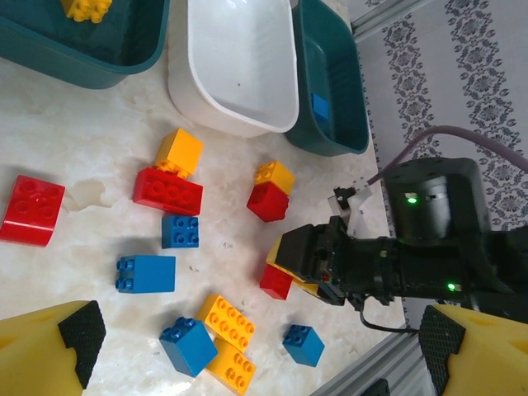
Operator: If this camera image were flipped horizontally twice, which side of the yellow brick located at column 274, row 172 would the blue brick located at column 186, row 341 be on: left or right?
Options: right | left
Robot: left
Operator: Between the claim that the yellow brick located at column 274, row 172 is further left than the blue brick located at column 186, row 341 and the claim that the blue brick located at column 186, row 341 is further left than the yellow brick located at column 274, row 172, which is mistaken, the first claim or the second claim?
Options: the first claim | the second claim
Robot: the first claim
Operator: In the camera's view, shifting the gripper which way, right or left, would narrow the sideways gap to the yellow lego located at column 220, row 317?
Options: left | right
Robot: left
